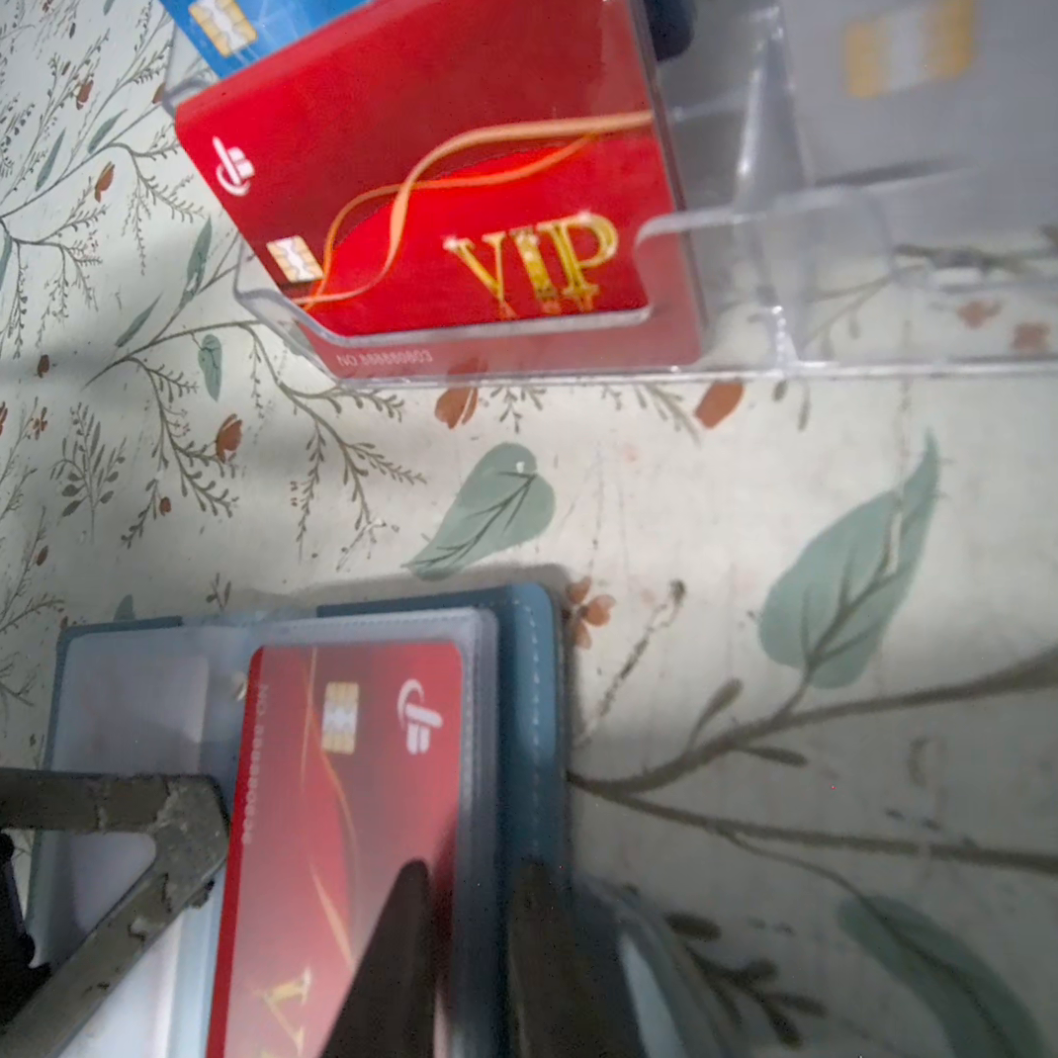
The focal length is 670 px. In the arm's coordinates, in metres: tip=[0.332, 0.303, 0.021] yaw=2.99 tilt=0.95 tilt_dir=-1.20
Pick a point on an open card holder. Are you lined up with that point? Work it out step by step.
Open card holder: pixel (536, 680)
Where the gripper would land, going straight down: (472, 902)
Error right in the image ≈ 0.008 m
Error up in the image ≈ 0.029 m
Image right, in the arm's axes = (cos(yaw), sin(yaw)) = (cos(2.99), sin(2.99)) = (-0.989, 0.151)
Image up, in the arm's axes = (-sin(yaw), cos(yaw)) = (-0.151, -0.989)
Move = error right × image right + error up × image up = 0.008 × (-0.989, 0.151) + 0.029 × (-0.151, -0.989) = (-0.012, -0.027) m
Target = tip + move = (0.332, 0.303) + (-0.012, -0.027) = (0.320, 0.276) m
Length of the move = √((-0.012)² + (-0.027)²) = 0.030 m
Lined up (within 0.02 m)? 0.030 ≥ 0.02, so no
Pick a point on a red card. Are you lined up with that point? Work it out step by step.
Red card: pixel (353, 762)
Where the gripper would land, going straight down: (472, 902)
Error right in the image ≈ -0.023 m
Error up in the image ≈ 0.018 m
Image right, in the arm's axes = (cos(yaw), sin(yaw)) = (cos(2.99), sin(2.99)) = (-0.989, 0.151)
Image up, in the arm's axes = (-sin(yaw), cos(yaw)) = (-0.151, -0.989)
Move = error right × image right + error up × image up = -0.023 × (-0.989, 0.151) + 0.018 × (-0.151, -0.989) = (0.020, -0.021) m
Target = tip + move = (0.332, 0.303) + (0.020, -0.021) = (0.352, 0.282) m
Length of the move = √(0.020² + (-0.021)²) = 0.029 m
Lined up (within 0.02 m)? 0.029 ≥ 0.02, so no
